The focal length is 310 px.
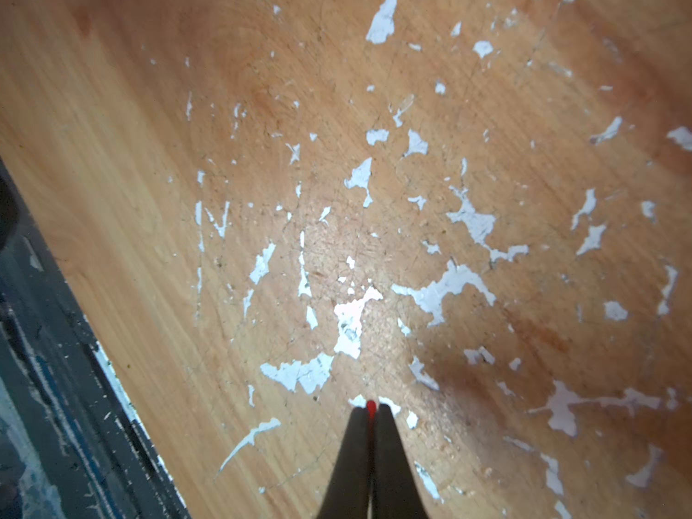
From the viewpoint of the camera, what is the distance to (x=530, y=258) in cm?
9.9

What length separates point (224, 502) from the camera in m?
0.176

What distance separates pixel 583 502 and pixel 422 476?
55 mm

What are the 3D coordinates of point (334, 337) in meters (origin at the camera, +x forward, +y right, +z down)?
(0.135, -0.004, 0.031)

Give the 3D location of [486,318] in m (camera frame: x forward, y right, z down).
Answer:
(0.107, 0.050, 0.020)

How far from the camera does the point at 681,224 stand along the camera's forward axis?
8.1cm

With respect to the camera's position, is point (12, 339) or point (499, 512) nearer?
point (499, 512)

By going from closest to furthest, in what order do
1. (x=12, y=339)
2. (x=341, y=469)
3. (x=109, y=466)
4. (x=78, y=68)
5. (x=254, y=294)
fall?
1. (x=341, y=469)
2. (x=254, y=294)
3. (x=78, y=68)
4. (x=109, y=466)
5. (x=12, y=339)

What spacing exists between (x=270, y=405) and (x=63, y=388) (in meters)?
0.174

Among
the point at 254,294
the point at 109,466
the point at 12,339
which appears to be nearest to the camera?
the point at 254,294

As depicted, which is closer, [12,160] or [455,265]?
[455,265]

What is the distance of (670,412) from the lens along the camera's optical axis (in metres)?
0.088

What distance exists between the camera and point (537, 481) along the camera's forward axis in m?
0.107

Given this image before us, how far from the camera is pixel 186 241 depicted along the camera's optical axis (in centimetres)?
16.5

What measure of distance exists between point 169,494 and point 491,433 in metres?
0.193

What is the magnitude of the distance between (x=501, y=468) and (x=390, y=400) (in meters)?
0.045

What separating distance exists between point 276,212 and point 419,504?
4.36 inches

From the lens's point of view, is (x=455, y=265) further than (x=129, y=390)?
No

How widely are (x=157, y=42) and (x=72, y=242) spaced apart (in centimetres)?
12.7

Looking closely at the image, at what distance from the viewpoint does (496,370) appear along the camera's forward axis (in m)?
0.108

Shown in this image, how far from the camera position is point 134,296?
0.187 metres

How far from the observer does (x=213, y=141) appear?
15.0 centimetres

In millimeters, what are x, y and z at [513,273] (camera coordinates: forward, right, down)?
(102, 58, 4)
